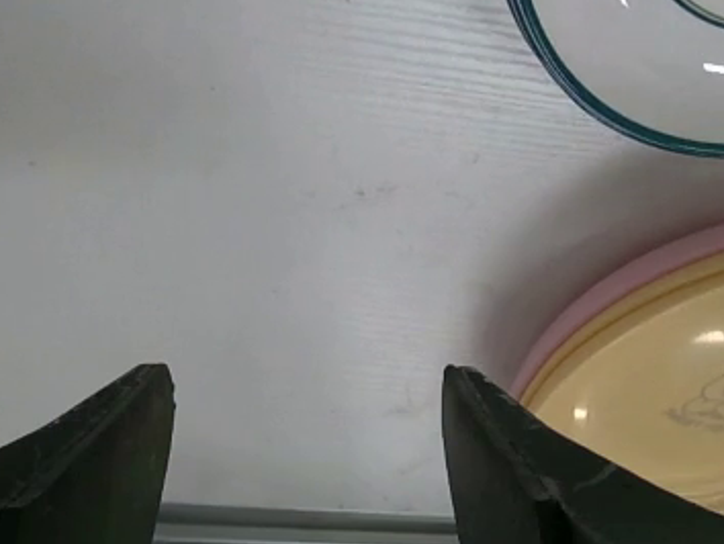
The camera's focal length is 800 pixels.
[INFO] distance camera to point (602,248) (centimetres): 31
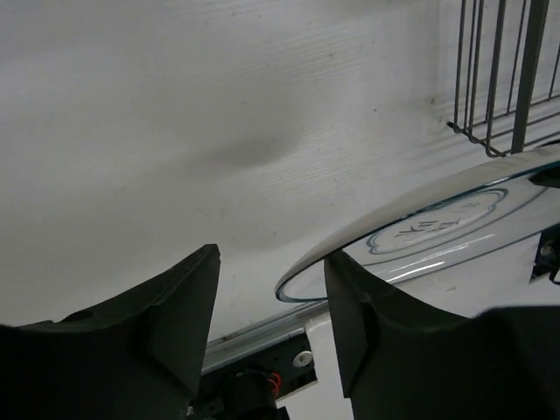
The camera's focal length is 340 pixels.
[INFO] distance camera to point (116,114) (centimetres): 27
